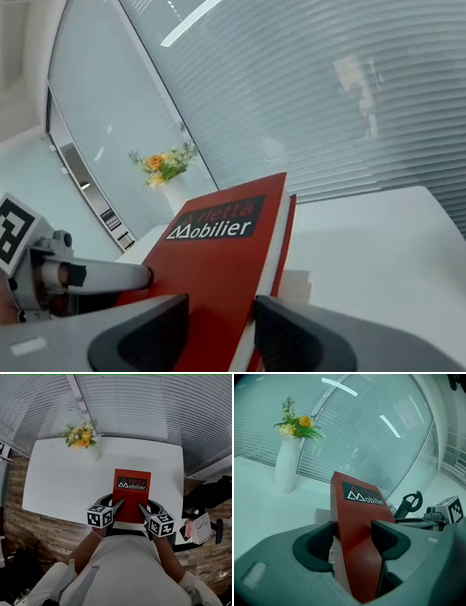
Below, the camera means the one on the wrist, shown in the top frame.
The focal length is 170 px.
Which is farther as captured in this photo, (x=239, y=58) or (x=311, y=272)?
(x=239, y=58)

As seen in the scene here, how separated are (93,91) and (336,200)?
1.187 metres

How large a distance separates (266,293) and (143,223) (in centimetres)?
117.8

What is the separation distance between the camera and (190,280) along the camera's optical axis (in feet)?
0.382

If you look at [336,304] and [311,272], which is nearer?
[336,304]

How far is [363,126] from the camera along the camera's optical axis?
35.9 cm

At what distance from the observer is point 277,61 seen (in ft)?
1.261

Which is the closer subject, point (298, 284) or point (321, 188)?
point (298, 284)

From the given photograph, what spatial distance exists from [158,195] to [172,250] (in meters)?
0.749

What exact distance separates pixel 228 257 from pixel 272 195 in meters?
0.067

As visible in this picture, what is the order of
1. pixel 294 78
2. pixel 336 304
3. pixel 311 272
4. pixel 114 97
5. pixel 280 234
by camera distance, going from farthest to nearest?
pixel 114 97 → pixel 294 78 → pixel 311 272 → pixel 336 304 → pixel 280 234

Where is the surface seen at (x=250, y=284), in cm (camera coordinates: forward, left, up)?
(10.3, -1.3, -6.6)

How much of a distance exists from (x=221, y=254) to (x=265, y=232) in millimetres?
39

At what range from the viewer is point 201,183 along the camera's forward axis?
0.662 m

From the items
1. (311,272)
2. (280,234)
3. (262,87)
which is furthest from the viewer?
(262,87)

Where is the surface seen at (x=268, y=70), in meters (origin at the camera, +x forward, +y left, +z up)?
(0.406, -0.092, 0.299)

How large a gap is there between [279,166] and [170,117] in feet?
1.381

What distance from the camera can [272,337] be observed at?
70 mm

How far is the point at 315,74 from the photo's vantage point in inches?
14.25

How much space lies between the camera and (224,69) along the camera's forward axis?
446 mm

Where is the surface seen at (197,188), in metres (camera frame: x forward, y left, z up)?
(0.689, 0.148, -0.010)

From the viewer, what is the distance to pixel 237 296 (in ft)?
0.326

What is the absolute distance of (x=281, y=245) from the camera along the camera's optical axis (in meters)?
0.131
